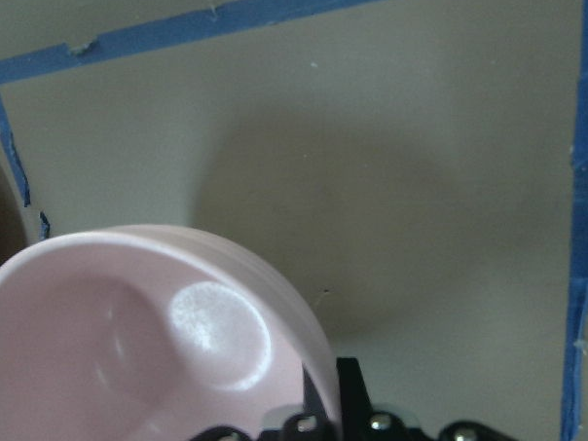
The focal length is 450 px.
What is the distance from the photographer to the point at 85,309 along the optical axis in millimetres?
168

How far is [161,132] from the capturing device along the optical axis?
7.23 inches

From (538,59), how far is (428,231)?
0.212ft

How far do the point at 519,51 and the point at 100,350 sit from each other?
182 millimetres

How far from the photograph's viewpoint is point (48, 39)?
0.19 m

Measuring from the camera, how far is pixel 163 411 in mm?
183

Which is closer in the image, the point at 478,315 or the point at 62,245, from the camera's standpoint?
the point at 62,245

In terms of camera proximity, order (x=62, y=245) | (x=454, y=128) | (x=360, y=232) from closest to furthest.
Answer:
(x=62, y=245) < (x=454, y=128) < (x=360, y=232)

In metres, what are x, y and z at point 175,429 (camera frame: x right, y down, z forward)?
(-0.048, 0.085, 0.182)

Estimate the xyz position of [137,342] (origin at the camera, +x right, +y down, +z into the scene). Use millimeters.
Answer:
(-63, 49, 183)

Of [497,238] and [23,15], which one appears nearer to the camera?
[497,238]

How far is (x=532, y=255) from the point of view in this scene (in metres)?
0.16

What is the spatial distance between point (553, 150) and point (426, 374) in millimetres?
97

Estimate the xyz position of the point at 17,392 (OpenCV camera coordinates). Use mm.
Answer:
(-94, 59, 153)

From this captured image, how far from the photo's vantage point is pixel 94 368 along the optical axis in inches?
6.87

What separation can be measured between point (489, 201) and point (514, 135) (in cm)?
2.3

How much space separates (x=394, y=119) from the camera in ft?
0.51

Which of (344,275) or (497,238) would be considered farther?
(344,275)

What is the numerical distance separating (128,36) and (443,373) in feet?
0.59

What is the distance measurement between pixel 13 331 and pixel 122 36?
0.376 ft

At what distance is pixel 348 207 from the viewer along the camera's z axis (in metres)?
0.17

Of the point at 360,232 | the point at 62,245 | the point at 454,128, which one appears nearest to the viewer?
the point at 62,245

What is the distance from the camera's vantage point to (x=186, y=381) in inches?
7.57
